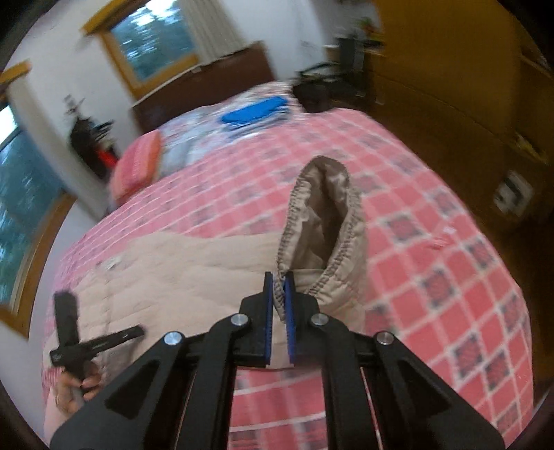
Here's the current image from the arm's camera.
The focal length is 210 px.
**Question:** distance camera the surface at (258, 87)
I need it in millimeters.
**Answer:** 2031 mm.

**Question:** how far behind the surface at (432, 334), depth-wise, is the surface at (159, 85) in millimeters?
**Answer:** 1689 mm.

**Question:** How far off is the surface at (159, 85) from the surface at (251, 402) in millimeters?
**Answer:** 2935 mm.

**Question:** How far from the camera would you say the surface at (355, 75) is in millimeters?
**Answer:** 1486 mm.

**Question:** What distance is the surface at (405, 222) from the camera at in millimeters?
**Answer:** 269 mm.

